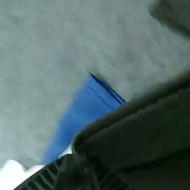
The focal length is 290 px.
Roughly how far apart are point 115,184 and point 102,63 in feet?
0.745

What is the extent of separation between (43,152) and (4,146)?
0.193 ft

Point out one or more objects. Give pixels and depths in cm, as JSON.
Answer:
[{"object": "blue shirt", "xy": [83, 112], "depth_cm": 30.7}]

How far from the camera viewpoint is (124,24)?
1.055ft

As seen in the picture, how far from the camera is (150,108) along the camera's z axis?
0.151 m

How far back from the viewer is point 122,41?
319 mm

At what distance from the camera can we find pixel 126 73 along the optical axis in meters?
0.309

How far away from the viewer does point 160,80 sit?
0.292 meters

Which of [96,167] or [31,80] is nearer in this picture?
[96,167]

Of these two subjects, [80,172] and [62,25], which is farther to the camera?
[62,25]

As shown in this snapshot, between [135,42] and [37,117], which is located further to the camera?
[37,117]

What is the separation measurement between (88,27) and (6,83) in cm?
13.0

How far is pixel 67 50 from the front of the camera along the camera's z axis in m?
0.348

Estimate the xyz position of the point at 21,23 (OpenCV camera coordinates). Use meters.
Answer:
(-0.096, -0.093, 0.388)

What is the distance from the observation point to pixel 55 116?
336 mm

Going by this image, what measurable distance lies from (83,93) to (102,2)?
10.9cm

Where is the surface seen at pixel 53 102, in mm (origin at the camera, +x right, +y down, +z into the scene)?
(-49, 8, 342)

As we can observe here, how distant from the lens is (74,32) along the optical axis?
0.349 m
